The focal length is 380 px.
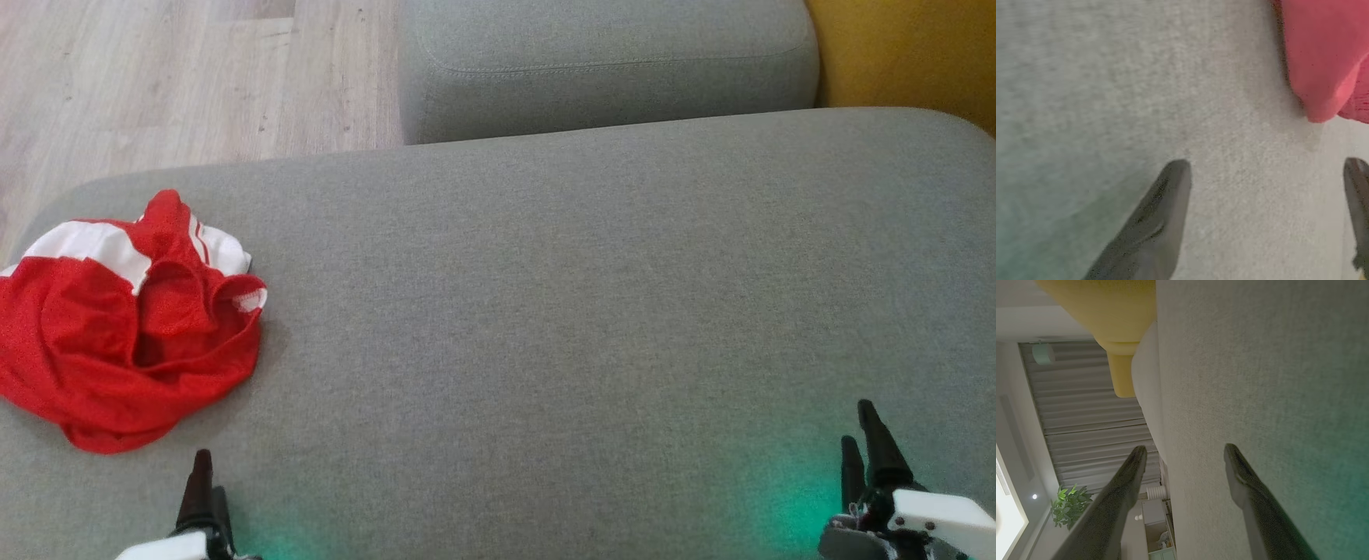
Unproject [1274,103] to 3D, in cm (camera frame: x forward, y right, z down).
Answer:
(16.2, 4.0, -1.6)

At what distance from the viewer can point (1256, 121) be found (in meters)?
0.15

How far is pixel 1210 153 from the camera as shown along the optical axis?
0.420ft

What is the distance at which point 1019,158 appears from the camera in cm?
8.1

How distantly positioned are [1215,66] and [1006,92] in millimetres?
65

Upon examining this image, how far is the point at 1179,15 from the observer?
0.11 meters

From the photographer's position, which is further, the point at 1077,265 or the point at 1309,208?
the point at 1309,208

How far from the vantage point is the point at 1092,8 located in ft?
0.29

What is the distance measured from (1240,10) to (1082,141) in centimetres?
7.3

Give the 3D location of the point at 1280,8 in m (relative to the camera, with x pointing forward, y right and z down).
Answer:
(0.151, 0.040, -0.053)

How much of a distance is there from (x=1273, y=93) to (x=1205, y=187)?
5.7cm

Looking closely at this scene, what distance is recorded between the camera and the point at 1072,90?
8.6 cm

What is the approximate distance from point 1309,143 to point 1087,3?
0.15m

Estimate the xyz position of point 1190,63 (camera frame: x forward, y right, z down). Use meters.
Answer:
(0.114, 0.003, -0.022)

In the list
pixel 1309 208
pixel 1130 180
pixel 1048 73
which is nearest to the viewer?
pixel 1048 73

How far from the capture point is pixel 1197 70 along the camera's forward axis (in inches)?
4.60

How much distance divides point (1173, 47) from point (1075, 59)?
3.0cm

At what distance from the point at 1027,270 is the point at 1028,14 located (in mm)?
51

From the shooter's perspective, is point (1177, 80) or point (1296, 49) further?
point (1296, 49)

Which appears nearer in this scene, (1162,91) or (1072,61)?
(1072,61)

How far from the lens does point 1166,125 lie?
11.0cm

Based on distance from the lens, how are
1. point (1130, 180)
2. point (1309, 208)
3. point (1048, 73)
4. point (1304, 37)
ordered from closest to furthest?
point (1048, 73)
point (1130, 180)
point (1304, 37)
point (1309, 208)

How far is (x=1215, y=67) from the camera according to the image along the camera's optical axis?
124mm
